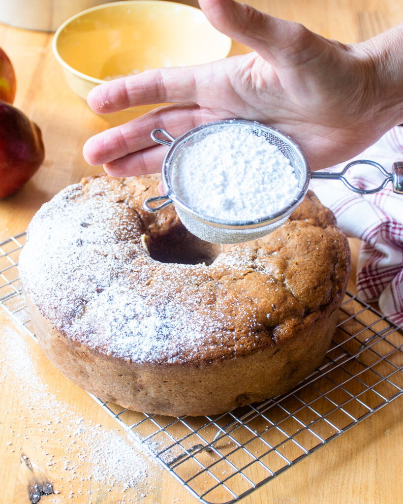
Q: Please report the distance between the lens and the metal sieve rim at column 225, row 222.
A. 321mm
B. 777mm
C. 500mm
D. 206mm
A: C.
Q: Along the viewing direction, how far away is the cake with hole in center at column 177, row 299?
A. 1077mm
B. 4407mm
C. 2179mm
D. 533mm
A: D.
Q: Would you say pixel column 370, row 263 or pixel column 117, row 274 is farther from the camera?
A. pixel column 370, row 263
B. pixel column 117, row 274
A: A.
